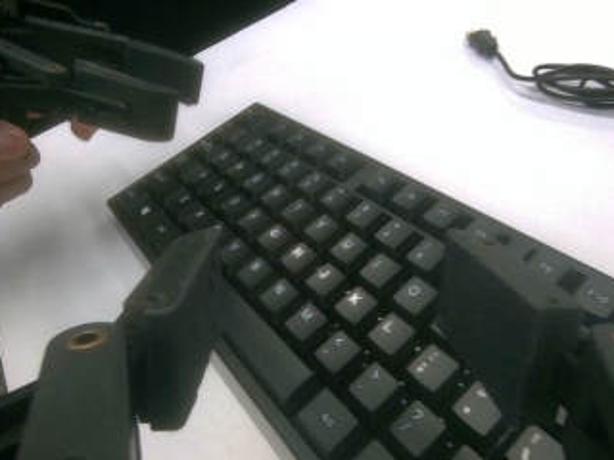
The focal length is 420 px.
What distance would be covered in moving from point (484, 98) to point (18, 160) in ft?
0.94

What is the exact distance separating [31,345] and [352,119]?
0.24m

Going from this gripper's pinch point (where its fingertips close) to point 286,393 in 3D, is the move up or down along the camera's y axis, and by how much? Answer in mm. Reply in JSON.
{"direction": "down", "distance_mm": 54}

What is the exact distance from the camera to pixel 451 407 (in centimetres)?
13.8

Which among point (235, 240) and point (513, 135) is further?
point (513, 135)

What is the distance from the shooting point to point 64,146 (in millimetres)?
358

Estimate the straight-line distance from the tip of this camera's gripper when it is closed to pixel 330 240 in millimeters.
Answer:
85

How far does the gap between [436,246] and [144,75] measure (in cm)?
17.3

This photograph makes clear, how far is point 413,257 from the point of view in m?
0.18

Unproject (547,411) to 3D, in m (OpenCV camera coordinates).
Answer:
(0.042, 0.032, 0.074)

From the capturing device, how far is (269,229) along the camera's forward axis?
8.25 inches

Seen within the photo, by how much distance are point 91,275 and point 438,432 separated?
0.21 metres

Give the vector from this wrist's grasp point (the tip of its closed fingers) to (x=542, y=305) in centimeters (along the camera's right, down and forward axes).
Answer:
(3.3, 0.6, -4.4)

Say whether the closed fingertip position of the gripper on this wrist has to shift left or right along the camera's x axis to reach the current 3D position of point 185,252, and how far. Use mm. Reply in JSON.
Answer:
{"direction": "left", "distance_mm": 31}

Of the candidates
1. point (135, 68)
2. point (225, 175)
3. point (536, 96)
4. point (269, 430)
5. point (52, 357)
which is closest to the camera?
point (52, 357)

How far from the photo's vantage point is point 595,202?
0.683 feet

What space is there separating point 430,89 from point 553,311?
0.27 meters

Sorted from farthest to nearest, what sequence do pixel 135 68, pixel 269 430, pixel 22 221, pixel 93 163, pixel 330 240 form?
pixel 93 163 → pixel 22 221 → pixel 135 68 → pixel 330 240 → pixel 269 430

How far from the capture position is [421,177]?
0.24 meters

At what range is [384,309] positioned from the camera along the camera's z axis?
169 mm

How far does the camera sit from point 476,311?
0.285ft

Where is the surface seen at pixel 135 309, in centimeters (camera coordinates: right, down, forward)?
(-2.8, 1.3, 6.8)

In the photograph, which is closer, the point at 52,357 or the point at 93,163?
the point at 52,357

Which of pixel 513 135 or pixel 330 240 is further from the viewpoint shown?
pixel 513 135

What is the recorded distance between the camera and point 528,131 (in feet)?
0.83

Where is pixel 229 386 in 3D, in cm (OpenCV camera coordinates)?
(-3.4, 6.8, 17.9)

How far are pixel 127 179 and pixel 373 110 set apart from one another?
18.7 cm
